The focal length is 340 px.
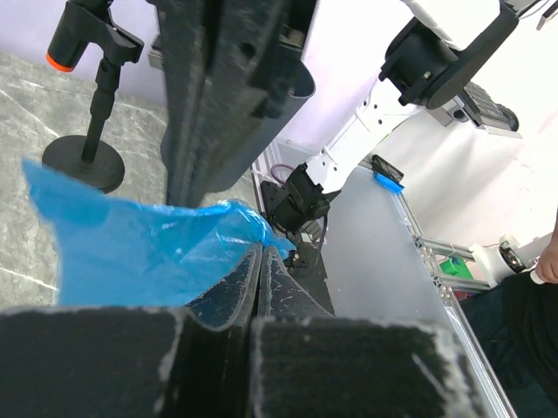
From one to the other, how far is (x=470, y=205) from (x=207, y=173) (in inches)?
69.04

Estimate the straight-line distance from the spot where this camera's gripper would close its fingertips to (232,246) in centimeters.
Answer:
2.1

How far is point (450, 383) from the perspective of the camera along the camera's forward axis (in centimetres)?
3.0

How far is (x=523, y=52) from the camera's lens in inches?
35.92

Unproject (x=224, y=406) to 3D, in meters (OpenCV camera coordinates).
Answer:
(-0.010, 0.035, 0.060)

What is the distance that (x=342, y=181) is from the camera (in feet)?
1.84

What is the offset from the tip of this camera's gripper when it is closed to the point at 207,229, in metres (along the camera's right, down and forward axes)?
(-0.028, -0.009, 0.015)

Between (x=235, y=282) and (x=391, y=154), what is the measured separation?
1.13m

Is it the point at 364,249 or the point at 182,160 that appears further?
the point at 364,249

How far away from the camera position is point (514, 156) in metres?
1.36

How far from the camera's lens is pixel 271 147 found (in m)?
0.83

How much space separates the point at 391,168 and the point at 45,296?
100.7 cm

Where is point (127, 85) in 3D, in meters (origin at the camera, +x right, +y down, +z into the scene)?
(-0.300, -0.251, 0.676)

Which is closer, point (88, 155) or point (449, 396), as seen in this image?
point (449, 396)

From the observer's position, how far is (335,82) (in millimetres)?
803

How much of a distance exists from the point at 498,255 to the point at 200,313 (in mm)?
1186

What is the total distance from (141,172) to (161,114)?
0.17 m

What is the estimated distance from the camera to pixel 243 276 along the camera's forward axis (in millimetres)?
104

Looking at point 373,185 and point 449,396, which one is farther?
point 373,185

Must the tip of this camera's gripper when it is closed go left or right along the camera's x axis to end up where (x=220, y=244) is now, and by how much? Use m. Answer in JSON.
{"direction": "left", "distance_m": 0.022}

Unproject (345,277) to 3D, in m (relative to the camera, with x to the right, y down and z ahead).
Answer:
(0.139, 0.136, 0.701)

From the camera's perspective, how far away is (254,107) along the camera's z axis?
165 millimetres

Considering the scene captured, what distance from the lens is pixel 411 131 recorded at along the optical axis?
3.538 feet

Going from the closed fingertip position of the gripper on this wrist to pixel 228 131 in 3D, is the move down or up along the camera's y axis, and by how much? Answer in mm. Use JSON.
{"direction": "up", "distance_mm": 53}

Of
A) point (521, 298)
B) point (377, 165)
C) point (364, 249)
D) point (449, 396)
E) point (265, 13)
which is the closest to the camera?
point (449, 396)

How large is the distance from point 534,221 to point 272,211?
4.713 feet

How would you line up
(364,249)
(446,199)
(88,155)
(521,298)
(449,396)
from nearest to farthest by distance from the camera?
(449,396), (88,155), (364,249), (521,298), (446,199)
